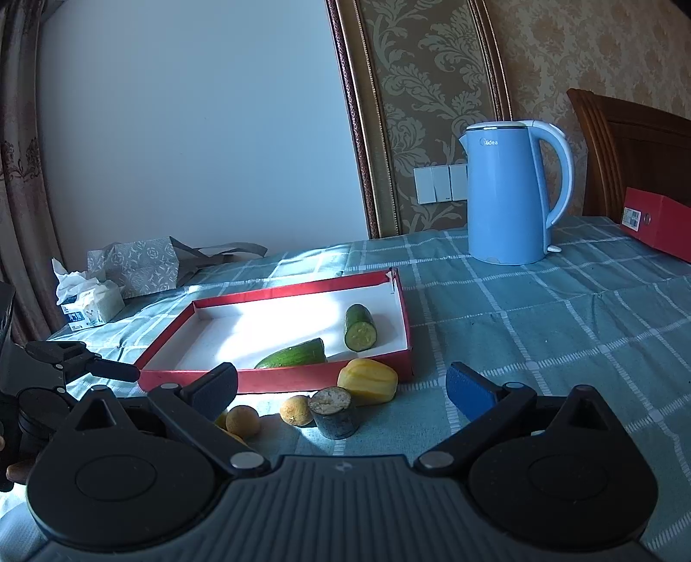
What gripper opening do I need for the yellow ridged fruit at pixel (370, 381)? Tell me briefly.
Around 4.9 cm, I'd say.
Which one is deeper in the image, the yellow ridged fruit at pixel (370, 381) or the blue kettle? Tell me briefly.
The blue kettle is further.
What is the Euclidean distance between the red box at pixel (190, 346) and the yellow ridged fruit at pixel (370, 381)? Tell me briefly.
My estimate is 28.1 cm.
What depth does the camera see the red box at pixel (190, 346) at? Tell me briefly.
Roughly 40.8 cm from the viewpoint.
